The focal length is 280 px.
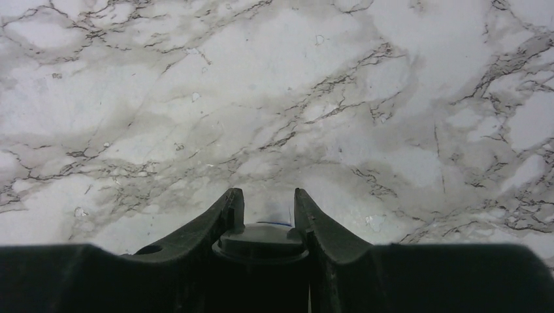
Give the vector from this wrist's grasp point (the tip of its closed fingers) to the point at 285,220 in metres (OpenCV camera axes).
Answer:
(0.011, 0.031, 0.078)

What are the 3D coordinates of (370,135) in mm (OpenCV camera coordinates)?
(71, -17, 220)

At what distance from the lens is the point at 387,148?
8.71 inches

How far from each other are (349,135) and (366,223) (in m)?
0.07

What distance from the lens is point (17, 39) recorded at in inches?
8.30

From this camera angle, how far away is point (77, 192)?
0.22 meters

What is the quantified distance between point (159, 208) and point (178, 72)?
0.11 meters

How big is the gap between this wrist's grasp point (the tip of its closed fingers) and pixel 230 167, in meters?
0.08

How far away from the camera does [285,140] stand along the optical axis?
0.722 ft

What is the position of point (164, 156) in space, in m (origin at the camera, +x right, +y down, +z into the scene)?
(-0.089, -0.001, 0.221)

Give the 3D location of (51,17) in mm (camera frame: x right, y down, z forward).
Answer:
(-169, -105, 209)

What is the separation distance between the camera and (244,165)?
0.728ft

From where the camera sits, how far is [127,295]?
0.04m

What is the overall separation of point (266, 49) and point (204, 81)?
0.05 metres

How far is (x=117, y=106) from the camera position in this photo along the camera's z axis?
8.53 inches

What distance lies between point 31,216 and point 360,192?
265mm

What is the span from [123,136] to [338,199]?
175 mm

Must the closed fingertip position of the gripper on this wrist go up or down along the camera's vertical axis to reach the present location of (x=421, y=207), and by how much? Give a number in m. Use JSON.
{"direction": "down", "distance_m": 0.020}

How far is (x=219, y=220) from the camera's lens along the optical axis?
102mm

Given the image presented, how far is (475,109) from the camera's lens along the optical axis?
218 millimetres

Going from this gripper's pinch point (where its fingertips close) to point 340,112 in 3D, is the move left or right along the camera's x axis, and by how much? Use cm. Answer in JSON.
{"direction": "right", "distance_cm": 5.2}

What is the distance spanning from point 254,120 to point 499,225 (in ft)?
0.71
